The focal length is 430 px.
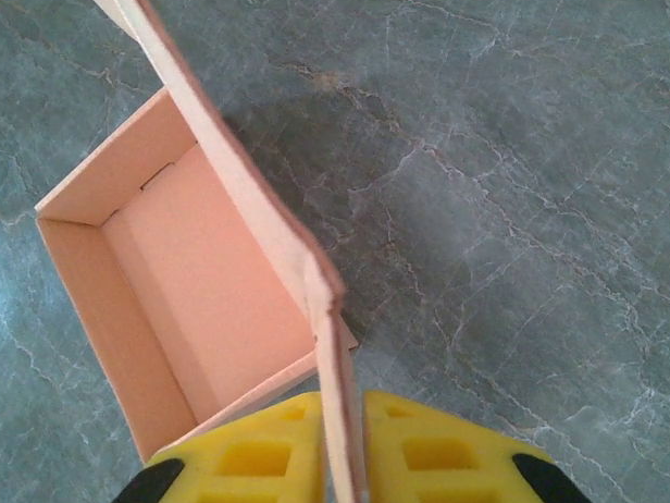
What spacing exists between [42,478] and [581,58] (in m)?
0.378

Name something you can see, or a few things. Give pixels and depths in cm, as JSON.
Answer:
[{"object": "tray", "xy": [197, 286], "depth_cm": 23.5}]

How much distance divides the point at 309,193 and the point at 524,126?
10.9 centimetres

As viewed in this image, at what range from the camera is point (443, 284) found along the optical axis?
200 mm

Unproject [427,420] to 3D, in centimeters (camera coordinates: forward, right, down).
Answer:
(7.6, 1.7, 3.0)

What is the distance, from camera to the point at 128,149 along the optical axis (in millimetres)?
220

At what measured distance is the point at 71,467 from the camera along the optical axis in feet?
0.849

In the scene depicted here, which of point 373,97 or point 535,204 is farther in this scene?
point 373,97

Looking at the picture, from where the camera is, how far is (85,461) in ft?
0.839

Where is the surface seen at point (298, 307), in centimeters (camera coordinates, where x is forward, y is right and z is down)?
(21.5, -1.8, 2.8)

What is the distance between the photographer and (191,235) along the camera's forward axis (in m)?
0.238

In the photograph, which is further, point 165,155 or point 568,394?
point 165,155

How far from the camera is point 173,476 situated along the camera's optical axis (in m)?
0.061

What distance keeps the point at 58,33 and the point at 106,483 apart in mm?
291

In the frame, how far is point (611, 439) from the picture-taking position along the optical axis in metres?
0.175

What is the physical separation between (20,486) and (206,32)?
0.303 meters

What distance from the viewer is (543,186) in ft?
0.622

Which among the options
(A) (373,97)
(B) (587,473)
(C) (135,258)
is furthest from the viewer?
(C) (135,258)
